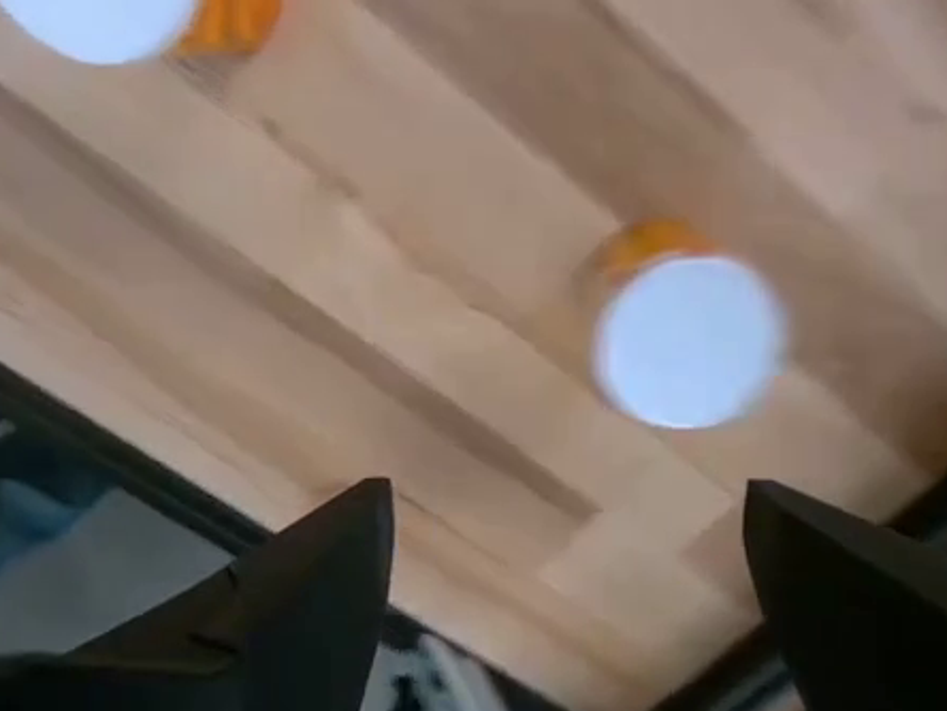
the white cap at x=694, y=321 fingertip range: 3 inches
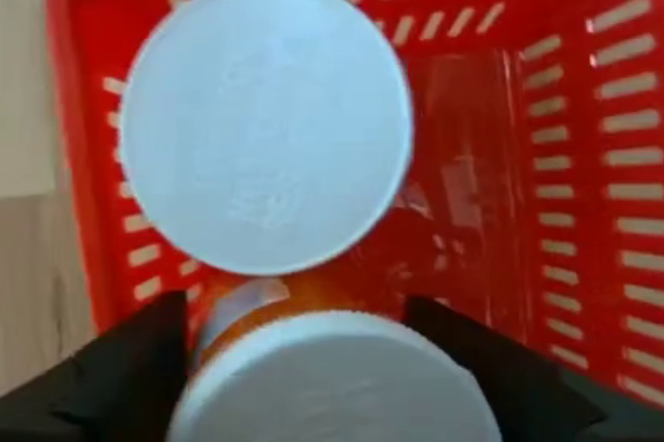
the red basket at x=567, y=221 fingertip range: 3 inches
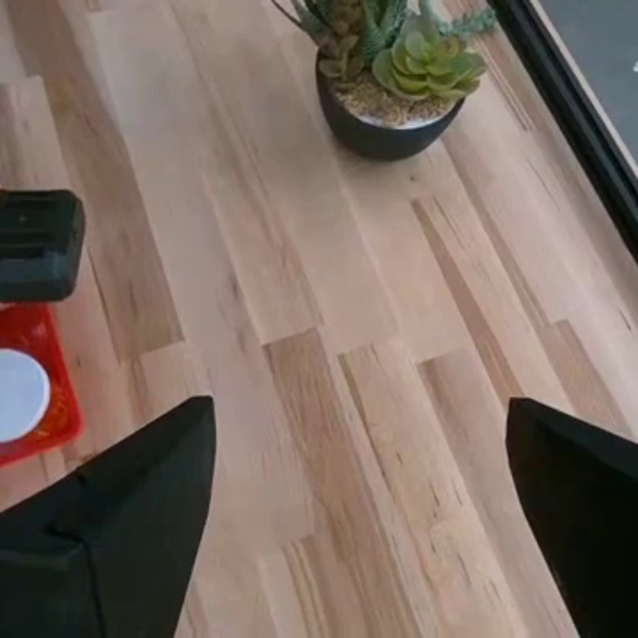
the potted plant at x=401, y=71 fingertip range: 12 inches
